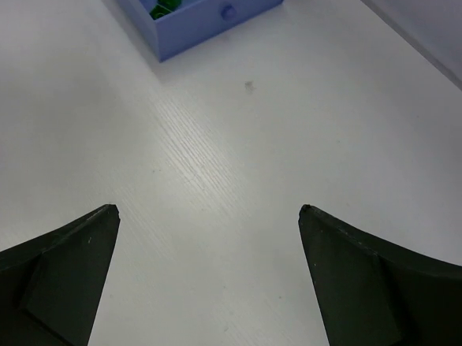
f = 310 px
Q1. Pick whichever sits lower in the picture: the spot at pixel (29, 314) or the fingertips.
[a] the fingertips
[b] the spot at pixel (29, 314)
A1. b

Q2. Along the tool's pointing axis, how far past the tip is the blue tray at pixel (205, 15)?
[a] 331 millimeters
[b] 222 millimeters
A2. a

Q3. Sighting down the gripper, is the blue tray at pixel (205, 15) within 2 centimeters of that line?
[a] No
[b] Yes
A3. a

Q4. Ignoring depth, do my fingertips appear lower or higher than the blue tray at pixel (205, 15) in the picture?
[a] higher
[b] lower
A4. b

